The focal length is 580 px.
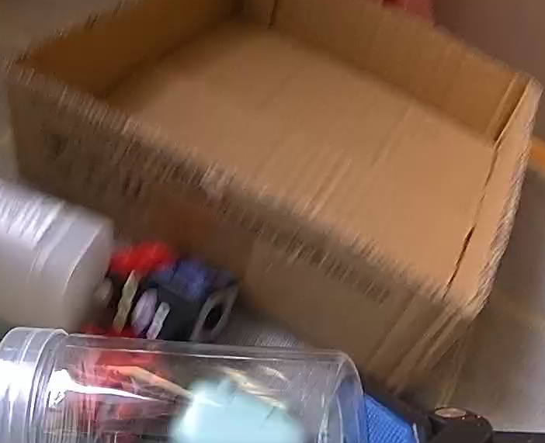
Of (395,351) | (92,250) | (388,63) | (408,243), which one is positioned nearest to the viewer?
(92,250)

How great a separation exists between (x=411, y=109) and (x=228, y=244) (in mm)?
230

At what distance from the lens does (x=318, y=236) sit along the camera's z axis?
229 millimetres

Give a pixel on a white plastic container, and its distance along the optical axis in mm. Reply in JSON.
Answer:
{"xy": [15, 240], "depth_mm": 212}

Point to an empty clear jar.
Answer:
(116, 434)

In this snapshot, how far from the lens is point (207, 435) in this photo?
104mm

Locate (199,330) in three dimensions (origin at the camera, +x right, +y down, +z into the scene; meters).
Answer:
(-0.031, 0.047, 0.246)

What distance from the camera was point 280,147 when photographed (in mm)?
359

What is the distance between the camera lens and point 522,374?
11.85 inches

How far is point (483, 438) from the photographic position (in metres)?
0.083

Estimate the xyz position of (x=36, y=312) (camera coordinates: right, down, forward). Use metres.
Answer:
(-0.096, 0.037, 0.220)

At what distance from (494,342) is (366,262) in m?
0.137

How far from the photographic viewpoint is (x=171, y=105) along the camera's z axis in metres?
0.360

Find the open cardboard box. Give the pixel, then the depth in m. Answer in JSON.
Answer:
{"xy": [310, 132], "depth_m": 0.376}

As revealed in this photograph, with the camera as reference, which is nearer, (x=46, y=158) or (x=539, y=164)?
(x=46, y=158)

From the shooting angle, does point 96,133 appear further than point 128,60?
No

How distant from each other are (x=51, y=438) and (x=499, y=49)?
3.772ft

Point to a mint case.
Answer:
(240, 434)

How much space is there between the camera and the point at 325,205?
0.330 m

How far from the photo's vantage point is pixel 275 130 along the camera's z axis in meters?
0.369

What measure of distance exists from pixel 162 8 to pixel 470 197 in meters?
0.238
